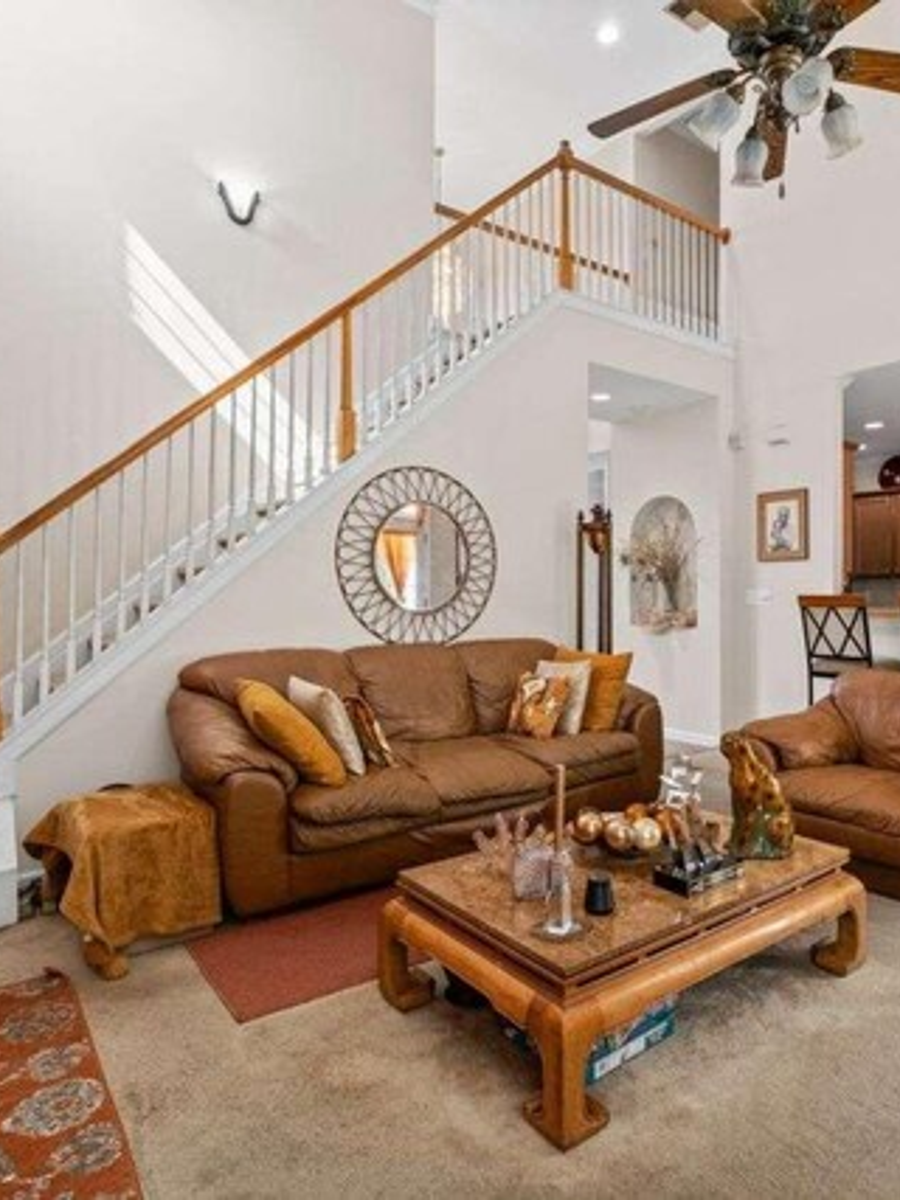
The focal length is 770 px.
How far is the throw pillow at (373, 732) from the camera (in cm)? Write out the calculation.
Endpoints: (357, 696), (384, 768)
Real span ≈ 33.6 cm
Span in the image = √((384 - 357)² + (768 - 696)²) = 77 px
Distance = focal length × real span / span in the image = 770 × 33.6 / 77 = 336.0 cm
